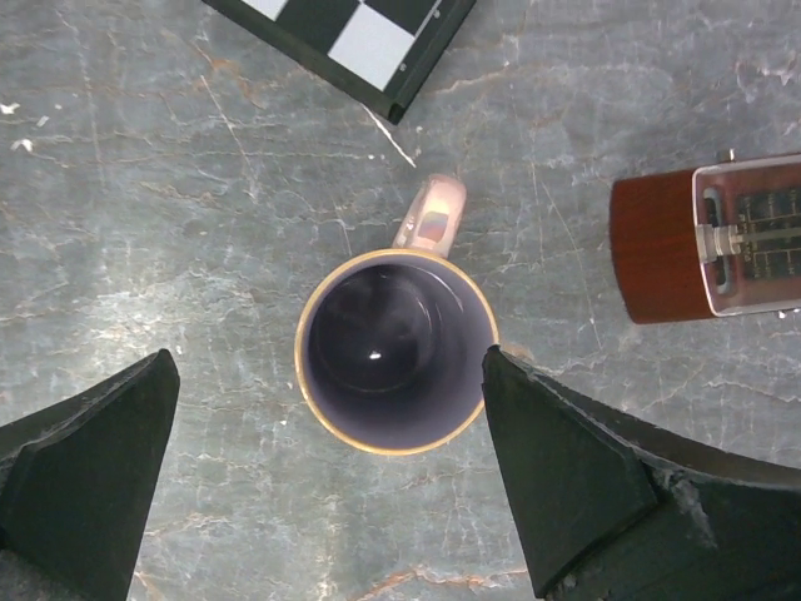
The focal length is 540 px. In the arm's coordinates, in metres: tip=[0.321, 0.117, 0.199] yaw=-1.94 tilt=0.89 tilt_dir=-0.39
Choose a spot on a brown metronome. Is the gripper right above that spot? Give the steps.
Brown metronome: at (740, 232)
Going straight down, the gripper lands at: (324, 330)
Offset right in the image ≈ 0.205 m
Offset up in the image ≈ 0.052 m
Image right, in the arm's axes = (cos(yaw), sin(yaw)) = (cos(-1.94), sin(-1.94)) = (-0.361, -0.933)
Image up, in the arm's axes = (-sin(yaw), cos(yaw)) = (0.933, -0.361)
Move = offset right * image right + offset up * image up = 0.205 * (-0.361, -0.933) + 0.052 * (0.933, -0.361) = (-0.025, -0.210) m
New position = tip + move = (0.321, 0.117) + (-0.025, -0.210) = (0.296, -0.093) m
Distance to move = sqrt((-0.025)^2 + (-0.210)^2) = 0.211 m
Lined up (within 0.02 m)? 0.211 >= 0.02, so no
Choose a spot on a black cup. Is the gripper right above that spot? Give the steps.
Black cup: at (397, 332)
Going straight down, the gripper lands at: (324, 330)
Offset right in the image ≈ 0.045 m
Offset up in the image ≈ -0.001 m
Image right, in the arm's axes = (cos(yaw), sin(yaw)) = (cos(-1.94), sin(-1.94)) = (-0.361, -0.933)
Image up, in the arm's axes = (-sin(yaw), cos(yaw)) = (0.933, -0.361)
Move = offset right * image right + offset up * image up = 0.045 * (-0.361, -0.933) + (-0.001) * (0.933, -0.361) = (-0.017, -0.042) m
New position = tip + move = (0.321, 0.117) + (-0.017, -0.042) = (0.304, 0.075) m
Distance to move = sqrt((-0.017)^2 + (-0.042)^2) = 0.045 m
Lined up (within 0.02 m)? 0.045 >= 0.02, so no
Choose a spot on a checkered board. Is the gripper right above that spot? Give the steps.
Checkered board: at (368, 43)
Going straight down, the gripper lands at: (324, 330)
Offset right in the image ≈ 0.024 m
Offset up in the image ≈ 0.162 m
Image right, in the arm's axes = (cos(yaw), sin(yaw)) = (cos(-1.94), sin(-1.94)) = (-0.361, -0.933)
Image up, in the arm's axes = (-sin(yaw), cos(yaw)) = (0.933, -0.361)
Move = offset right * image right + offset up * image up = 0.024 * (-0.361, -0.933) + 0.162 * (0.933, -0.361) = (0.142, -0.081) m
New position = tip + move = (0.321, 0.117) + (0.142, -0.081) = (0.463, 0.036) m
Distance to move = sqrt(0.142^2 + (-0.081)^2) = 0.163 m
Lined up (within 0.02 m)? 0.163 >= 0.02, so no
